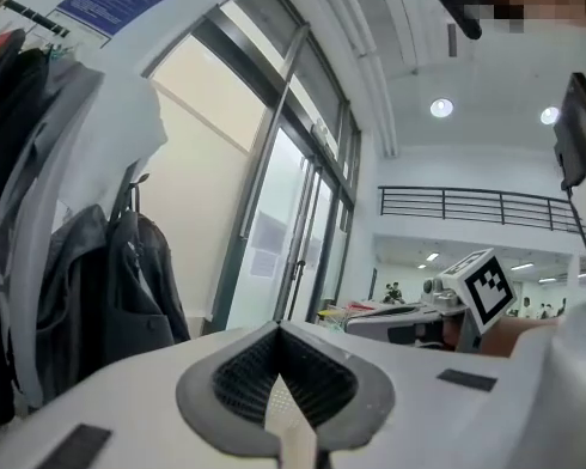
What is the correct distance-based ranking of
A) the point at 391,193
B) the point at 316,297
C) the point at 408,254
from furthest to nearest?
the point at 408,254, the point at 391,193, the point at 316,297

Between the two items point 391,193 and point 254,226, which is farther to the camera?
point 391,193

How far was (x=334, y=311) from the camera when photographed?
90.37 inches

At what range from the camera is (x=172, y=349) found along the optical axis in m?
0.065

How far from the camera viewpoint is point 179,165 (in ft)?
2.820

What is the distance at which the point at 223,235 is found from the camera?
1157mm

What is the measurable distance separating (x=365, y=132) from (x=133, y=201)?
15.541 ft

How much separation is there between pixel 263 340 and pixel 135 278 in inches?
13.58

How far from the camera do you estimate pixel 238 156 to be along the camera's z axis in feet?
3.968

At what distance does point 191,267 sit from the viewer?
3.224 feet

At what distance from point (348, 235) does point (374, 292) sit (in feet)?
9.057

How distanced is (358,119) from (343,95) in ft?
2.339

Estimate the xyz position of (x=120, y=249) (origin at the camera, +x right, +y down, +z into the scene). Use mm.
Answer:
(-327, 29, 255)

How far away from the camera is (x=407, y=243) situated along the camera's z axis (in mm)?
4299

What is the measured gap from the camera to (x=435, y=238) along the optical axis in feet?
11.678

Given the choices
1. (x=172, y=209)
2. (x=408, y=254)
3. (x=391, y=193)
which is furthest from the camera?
(x=408, y=254)

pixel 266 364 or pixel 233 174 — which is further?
pixel 233 174

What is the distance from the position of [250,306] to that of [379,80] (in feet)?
13.846

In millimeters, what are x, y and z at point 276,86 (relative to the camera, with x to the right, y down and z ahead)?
(-115, -1292, 1308)

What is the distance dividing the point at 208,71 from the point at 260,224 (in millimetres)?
1217

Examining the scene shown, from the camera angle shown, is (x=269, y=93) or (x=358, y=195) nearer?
(x=269, y=93)

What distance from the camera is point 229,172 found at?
1.154 m

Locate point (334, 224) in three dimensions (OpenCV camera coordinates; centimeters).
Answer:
(61.6, -15.1, 266.7)
